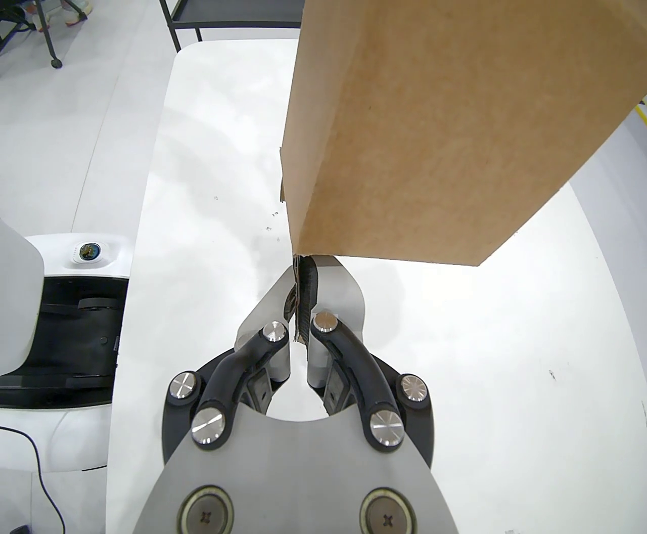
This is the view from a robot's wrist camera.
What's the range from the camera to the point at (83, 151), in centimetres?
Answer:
102.2
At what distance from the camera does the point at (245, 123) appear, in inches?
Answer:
13.5
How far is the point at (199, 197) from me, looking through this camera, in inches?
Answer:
11.8
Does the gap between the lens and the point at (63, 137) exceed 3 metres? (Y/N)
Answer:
N.
